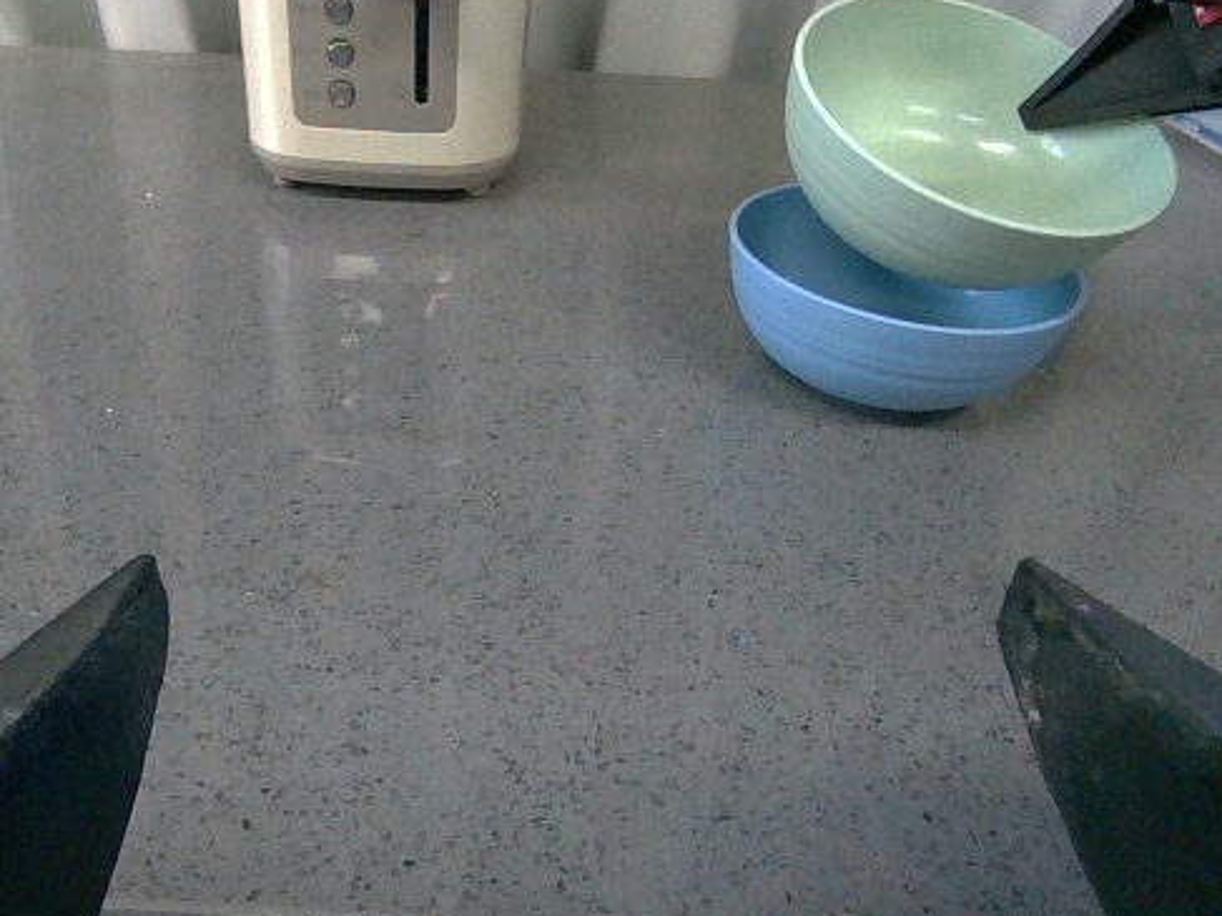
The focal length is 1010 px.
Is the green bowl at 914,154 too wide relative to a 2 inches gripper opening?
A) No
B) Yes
B)

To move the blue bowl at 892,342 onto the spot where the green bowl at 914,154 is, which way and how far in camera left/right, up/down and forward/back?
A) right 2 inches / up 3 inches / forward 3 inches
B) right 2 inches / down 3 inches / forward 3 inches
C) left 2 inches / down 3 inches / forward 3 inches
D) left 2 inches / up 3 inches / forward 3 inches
A)

